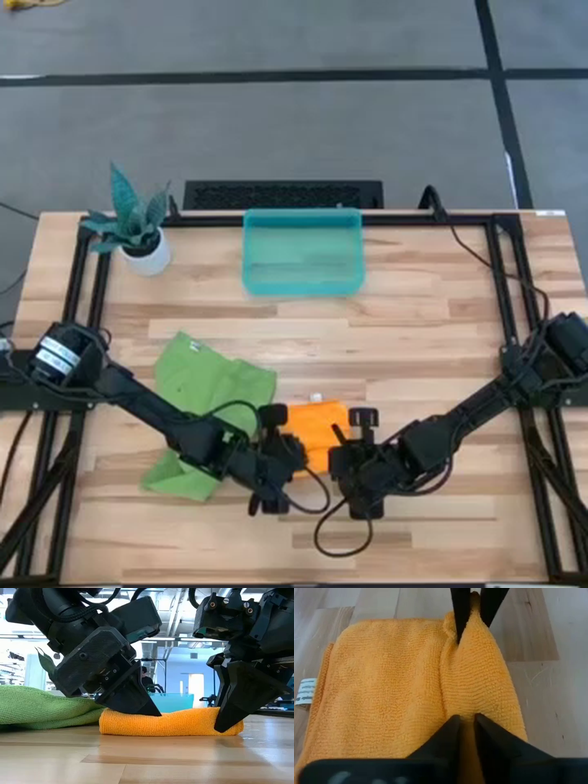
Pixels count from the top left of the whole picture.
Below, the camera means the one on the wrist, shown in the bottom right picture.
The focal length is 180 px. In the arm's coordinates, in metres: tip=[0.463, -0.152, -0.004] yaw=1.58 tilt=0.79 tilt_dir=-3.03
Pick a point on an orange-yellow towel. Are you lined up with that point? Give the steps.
Orange-yellow towel: at (392, 684)
Spot straight below the gripper: (466, 722)
Offset right in the picture ≈ -0.047 m
Offset up in the picture ≈ 0.025 m
Picture right, in the arm's axes = (cos(yaw), sin(yaw)) = (cos(1.58), sin(1.58)) = (-0.009, 1.000)
Picture up, in the arm's axes = (-sin(yaw), cos(yaw)) = (-1.000, -0.009)
Move = offset right × picture right + offset up × picture up = -0.047 × (-0.009, 1.000) + 0.025 × (-1.000, -0.009) = (-0.025, -0.047) m
Target = tip + move = (0.463, -0.152) + (-0.025, -0.047) = (0.438, -0.199) m
Length of the move = √((-0.025)² + (-0.047)²) = 0.053 m
Lined up (within 0.02 m)? 0.053 ≥ 0.02, so no
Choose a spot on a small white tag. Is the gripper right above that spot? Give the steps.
Small white tag: at (306, 693)
Spot straight below the gripper: (466, 722)
Offset right in the picture ≈ -0.109 m
Offset up in the picture ≈ 0.022 m
Picture right, in the arm's axes = (cos(yaw), sin(yaw)) = (cos(1.58), sin(1.58)) = (-0.009, 1.000)
Picture up, in the arm's axes = (-sin(yaw), cos(yaw)) = (-1.000, -0.009)
Move = offset right × picture right + offset up × picture up = -0.109 × (-0.009, 1.000) + 0.022 × (-1.000, -0.009) = (-0.021, -0.109) m
Target = tip + move = (0.463, -0.152) + (-0.021, -0.109) = (0.442, -0.261) m
Length of the move = √((-0.021)² + (-0.109)²) = 0.111 m
Lined up (within 0.02 m)? 0.111 ≥ 0.02, so no
